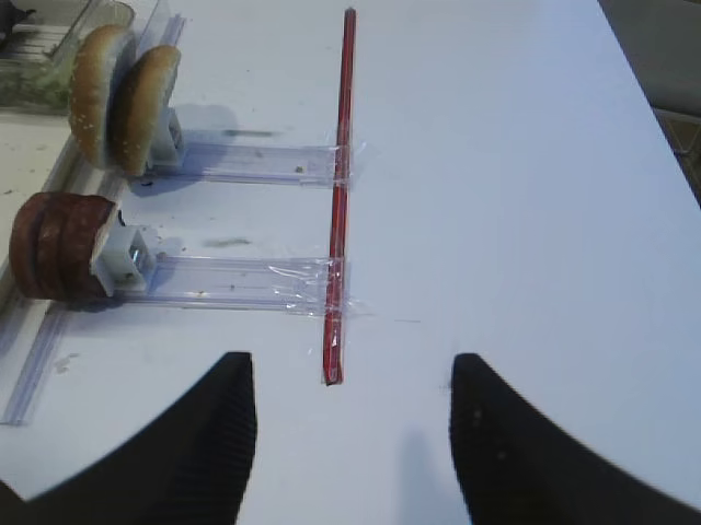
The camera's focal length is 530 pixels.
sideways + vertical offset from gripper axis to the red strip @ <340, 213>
Left: 0.008 m; down: 0.046 m

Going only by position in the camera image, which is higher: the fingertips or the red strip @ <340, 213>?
The red strip @ <340, 213>

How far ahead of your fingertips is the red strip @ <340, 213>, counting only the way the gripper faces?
0.268 m

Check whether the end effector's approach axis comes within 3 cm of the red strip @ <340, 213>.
No

